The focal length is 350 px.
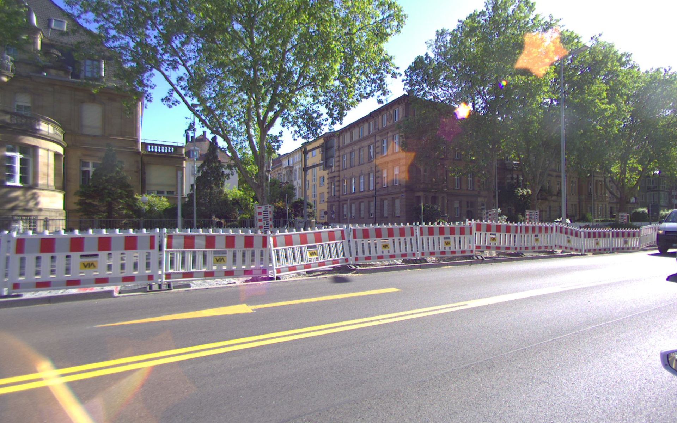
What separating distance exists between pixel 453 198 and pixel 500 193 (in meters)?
8.29

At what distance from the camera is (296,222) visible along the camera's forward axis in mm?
22886

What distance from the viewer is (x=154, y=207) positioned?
81.0 feet

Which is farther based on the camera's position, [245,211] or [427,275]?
[245,211]

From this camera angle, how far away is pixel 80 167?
24954 mm

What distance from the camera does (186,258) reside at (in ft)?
51.5

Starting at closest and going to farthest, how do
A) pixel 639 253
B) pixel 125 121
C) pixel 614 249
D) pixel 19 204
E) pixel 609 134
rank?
1. pixel 639 253
2. pixel 614 249
3. pixel 19 204
4. pixel 125 121
5. pixel 609 134

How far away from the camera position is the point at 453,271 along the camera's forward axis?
8574mm

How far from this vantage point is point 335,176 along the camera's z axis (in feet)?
177

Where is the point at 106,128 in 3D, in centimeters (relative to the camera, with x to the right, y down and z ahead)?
(-1724, -605, 2553)

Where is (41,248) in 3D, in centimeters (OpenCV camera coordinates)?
(-505, 56, 585)

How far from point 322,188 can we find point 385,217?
19.7 meters

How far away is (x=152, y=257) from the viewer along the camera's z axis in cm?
1696

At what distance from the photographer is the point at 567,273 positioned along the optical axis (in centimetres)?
871

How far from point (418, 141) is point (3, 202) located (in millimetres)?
30053

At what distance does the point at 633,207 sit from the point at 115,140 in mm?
80682

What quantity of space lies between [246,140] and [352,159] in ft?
92.5

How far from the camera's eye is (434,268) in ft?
32.6

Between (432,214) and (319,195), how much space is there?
88.7 ft

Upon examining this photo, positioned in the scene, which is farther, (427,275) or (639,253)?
(639,253)

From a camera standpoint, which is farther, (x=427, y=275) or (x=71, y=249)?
(x=427, y=275)

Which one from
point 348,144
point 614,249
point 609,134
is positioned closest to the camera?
point 614,249

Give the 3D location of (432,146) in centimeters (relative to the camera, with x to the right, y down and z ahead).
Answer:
(805, -578, 3067)
